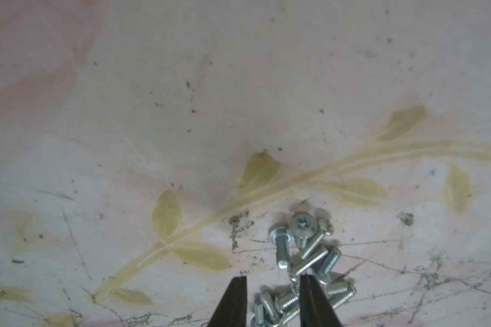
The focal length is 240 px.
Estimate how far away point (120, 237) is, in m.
0.11
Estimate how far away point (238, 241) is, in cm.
11.3
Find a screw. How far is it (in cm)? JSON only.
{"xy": [281, 238], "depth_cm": 11.1}
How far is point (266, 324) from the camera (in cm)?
13.0
